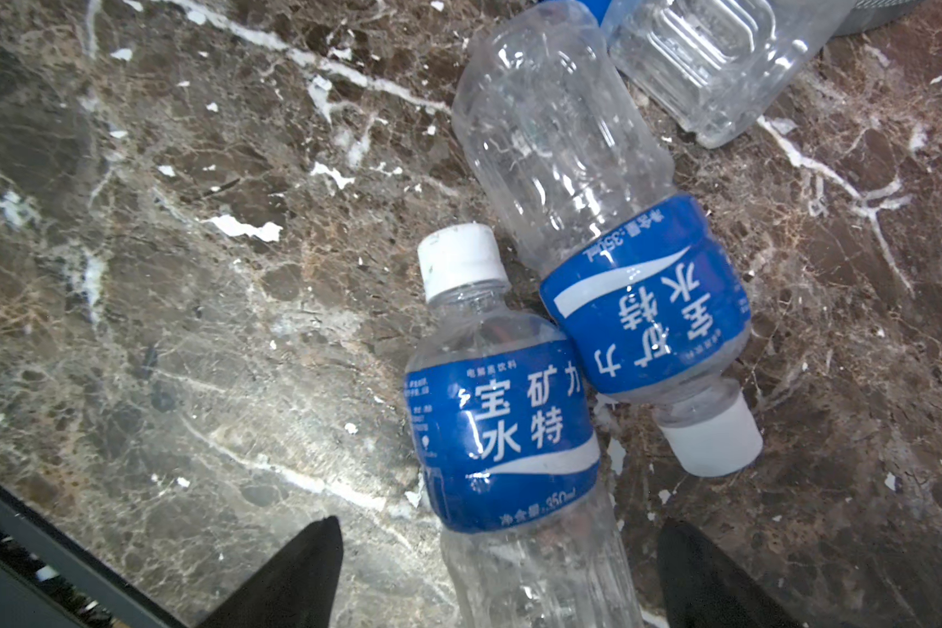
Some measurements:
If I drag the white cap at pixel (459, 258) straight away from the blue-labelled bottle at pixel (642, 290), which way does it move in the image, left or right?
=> left
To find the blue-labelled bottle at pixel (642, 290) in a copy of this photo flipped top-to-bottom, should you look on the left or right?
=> right
